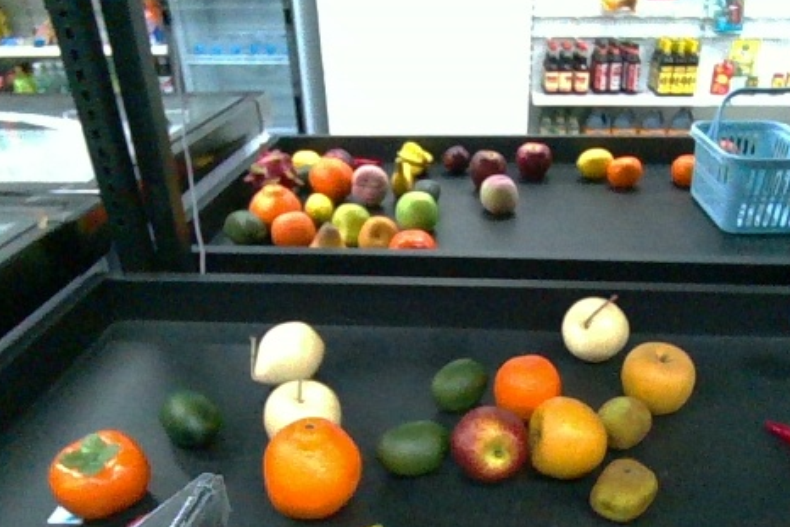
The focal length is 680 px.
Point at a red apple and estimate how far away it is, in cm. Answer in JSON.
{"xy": [492, 434], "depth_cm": 68.0}
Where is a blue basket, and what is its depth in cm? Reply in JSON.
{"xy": [755, 190], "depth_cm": 134.1}
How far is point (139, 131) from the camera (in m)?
0.933
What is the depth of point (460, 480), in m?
0.707
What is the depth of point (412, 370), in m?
0.897
